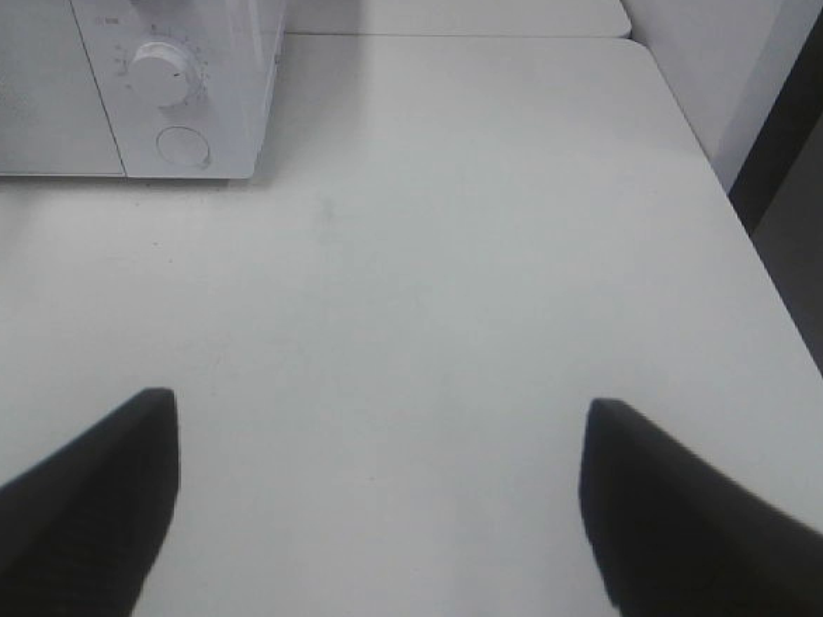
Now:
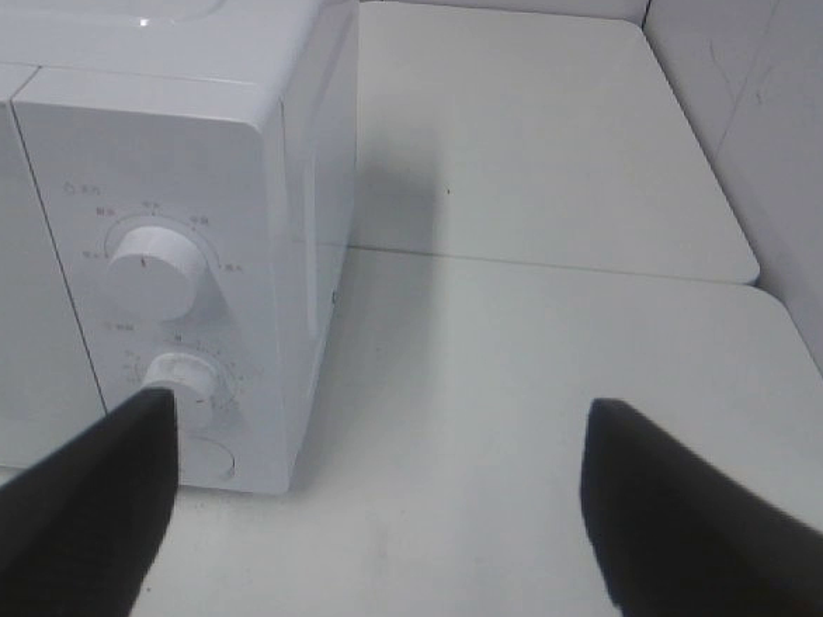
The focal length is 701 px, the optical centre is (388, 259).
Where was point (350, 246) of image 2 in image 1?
[287, 31]
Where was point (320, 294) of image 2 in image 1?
[263, 35]
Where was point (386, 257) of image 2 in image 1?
[320, 38]
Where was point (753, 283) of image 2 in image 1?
[626, 36]
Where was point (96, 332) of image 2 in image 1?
[90, 28]
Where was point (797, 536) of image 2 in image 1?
on the gripper
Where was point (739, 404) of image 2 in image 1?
[603, 111]
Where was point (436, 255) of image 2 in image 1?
[361, 34]
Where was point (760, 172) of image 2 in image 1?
out of view
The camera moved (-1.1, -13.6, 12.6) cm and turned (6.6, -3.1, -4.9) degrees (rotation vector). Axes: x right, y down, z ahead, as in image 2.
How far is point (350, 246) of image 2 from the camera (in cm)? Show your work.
In image 1: (287, 31)
Lens distortion: small
Without the rotation = (287, 31) rotated by (-6.6, 3.1, 4.9) degrees = (344, 113)
Shift in y = 113 - 246 = -133 px
Pixels from centre = 113 - 259 = -146 px
Depth = (focal length * move down - pixels from centre * move ahead) / shift = (701 * (-13.6) - (-146) * 12.6) / (-133) = (-9533.6 - (-1839.6)) / (-133) = -7694 / (-133) = 57.8 cm
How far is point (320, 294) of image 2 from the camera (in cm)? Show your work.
In image 1: (263, 35)
Lens distortion: small
Without the rotation = (263, 35) rotated by (-6.6, 3.1, 4.9) degrees = (320, 115)
Shift in y = 115 - 294 = -179 px
Pixels from centre = 115 - 259 = -144 px
Depth = (focal length * move down - pixels from centre * move ahead) / shift = (701 * (-13.6) - (-144) * 12.6) / (-179) = (-9533.6 - (-1814.4)) / (-179) = -7719.2 / (-179) = 43.1 cm
